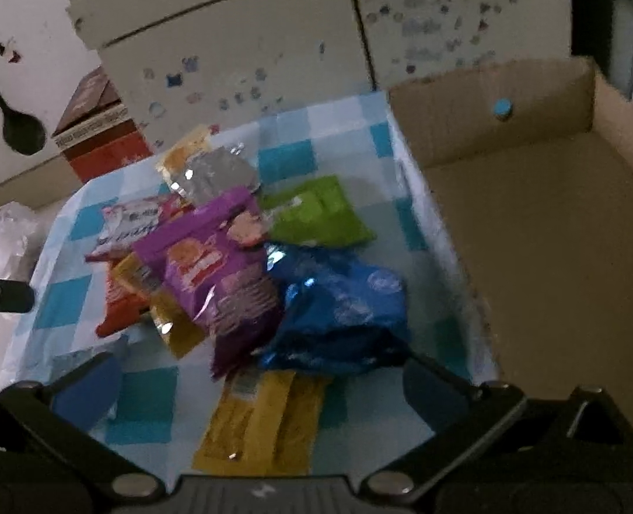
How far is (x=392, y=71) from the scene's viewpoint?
427mm

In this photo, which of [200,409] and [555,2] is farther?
[555,2]

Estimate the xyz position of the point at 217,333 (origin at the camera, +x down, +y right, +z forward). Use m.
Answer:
(0.044, -0.056, 0.240)

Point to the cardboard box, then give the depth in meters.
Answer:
[577, 235], 0.258 meters

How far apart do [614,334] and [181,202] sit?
1.091ft

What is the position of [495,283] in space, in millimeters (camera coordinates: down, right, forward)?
(16, 111, 253)

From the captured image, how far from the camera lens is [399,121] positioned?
300mm

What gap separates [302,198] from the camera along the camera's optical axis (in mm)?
335

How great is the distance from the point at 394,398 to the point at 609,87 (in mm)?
293

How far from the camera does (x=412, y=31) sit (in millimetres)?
395

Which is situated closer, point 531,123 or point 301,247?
point 301,247

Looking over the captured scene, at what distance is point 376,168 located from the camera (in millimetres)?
358

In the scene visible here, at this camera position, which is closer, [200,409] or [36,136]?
[200,409]

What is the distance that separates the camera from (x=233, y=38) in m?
0.380

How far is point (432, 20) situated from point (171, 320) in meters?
0.374

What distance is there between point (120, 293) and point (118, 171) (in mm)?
228

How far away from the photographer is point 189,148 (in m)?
0.406

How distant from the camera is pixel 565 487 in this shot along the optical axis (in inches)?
2.01
